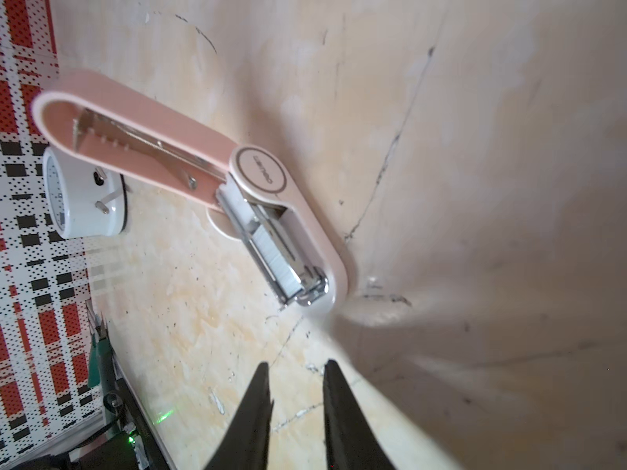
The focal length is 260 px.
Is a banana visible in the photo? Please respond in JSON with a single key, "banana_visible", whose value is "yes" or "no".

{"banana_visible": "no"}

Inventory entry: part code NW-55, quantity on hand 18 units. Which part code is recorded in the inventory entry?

The recorded part code is NW-55.

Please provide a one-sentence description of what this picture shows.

An opened pink stapler lies on a worn, light-coloured surface above two dark gripper fingers, with a white round object and a red, black and white patterned material at the left.

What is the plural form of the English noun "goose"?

The plural form of "goose" is "geese".

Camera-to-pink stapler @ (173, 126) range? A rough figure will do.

About 9 cm

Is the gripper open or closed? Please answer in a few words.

The gripper is open.

